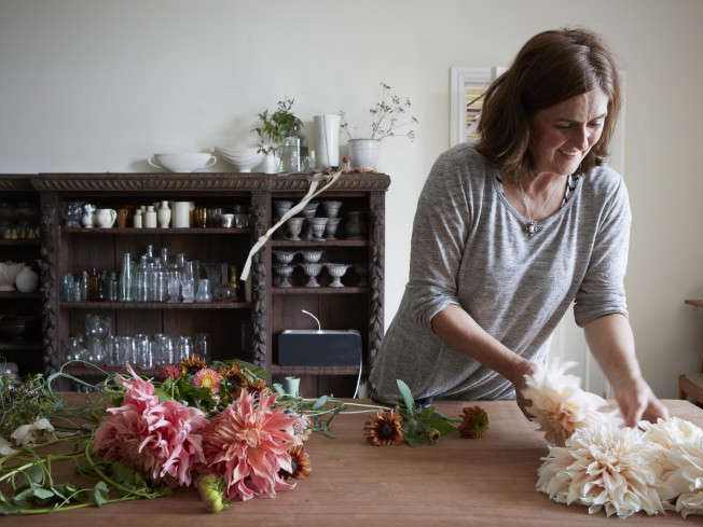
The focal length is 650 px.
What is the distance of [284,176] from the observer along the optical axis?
346 cm

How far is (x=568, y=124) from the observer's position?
4.33 ft

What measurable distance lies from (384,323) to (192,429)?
2741 mm

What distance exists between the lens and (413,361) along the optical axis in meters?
1.60

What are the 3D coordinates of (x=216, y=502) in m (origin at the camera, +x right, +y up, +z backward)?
(-0.19, -0.34, -0.93)

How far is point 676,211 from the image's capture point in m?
3.80

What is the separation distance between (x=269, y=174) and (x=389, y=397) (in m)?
2.16

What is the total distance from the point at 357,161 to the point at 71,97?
1721 millimetres

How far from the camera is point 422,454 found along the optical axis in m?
1.16

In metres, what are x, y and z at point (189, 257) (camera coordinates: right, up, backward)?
(-0.97, 0.04, -3.89)

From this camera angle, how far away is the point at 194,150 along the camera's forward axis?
3.79 meters

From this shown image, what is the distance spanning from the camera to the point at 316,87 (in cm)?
376

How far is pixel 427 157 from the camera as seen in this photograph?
378 cm

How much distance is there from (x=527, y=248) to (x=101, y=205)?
9.86 ft

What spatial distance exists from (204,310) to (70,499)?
2950mm

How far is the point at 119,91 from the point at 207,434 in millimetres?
3285

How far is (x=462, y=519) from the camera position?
3.03 ft

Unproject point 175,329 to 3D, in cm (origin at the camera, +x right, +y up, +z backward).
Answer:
(-105, -39, -389)
